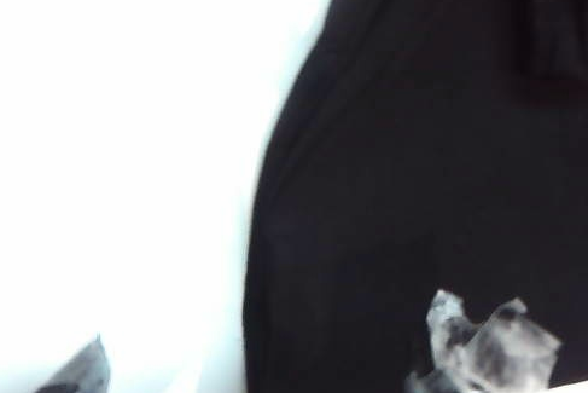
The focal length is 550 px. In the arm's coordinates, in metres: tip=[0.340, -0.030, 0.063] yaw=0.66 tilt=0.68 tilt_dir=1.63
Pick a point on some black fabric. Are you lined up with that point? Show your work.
Black fabric: at (476, 140)
Going straight down, the gripper lands at: (199, 303)
Gap right in the picture ≈ 0.080 m
Gap up in the picture ≈ 0.041 m
Picture right, in the arm's axes = (cos(yaw), sin(yaw)) = (cos(0.66), sin(0.66)) = (0.790, 0.613)
Picture up, in the arm's axes = (-sin(yaw), cos(yaw)) = (-0.613, 0.790)
Move = gap right × picture right + gap up × picture up = 0.080 × (0.790, 0.613) + 0.041 × (-0.613, 0.790) = (0.038, 0.081) m
Target = tip + move = (0.340, -0.030) + (0.038, 0.081) = (0.378, 0.051) m
Length of the move = √(0.038² + 0.081²) = 0.089 m
Lined up (within 0.02 m)? 0.089 ≥ 0.02, so no
